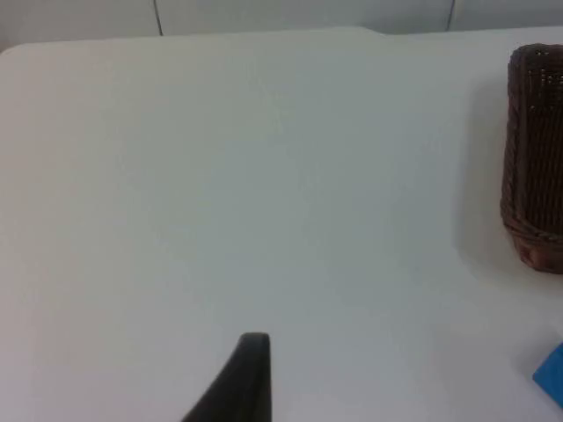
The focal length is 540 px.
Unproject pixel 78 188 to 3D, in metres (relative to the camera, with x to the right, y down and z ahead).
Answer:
(-0.208, -0.032, 0.547)

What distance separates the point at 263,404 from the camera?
0.136m

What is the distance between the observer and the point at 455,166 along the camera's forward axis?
564mm

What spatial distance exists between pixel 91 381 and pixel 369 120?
394 millimetres

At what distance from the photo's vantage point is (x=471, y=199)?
53.4 centimetres

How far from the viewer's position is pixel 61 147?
1.931 ft

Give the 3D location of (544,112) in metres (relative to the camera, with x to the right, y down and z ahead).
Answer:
(0.284, -0.118, 0.597)

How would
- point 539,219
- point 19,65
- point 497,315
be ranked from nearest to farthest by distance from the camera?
point 497,315
point 539,219
point 19,65

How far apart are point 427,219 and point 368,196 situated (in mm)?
62

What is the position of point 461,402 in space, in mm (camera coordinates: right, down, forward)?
(130, 134, 401)

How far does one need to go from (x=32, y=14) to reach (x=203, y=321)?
1.602 ft

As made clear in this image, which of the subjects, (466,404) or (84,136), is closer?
(466,404)

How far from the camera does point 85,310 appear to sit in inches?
17.88

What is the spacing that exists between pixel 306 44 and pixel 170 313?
42.8cm

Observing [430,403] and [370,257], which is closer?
[430,403]

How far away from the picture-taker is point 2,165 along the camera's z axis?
0.571 metres

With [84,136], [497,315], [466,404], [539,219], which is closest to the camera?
[466,404]

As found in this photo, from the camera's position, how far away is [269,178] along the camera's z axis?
21.87 inches

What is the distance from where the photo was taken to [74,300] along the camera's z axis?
461 mm

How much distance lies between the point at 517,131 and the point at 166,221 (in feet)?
1.120

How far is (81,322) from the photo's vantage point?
447 mm

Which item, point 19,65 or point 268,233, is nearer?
point 268,233

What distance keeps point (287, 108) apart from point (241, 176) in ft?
0.398
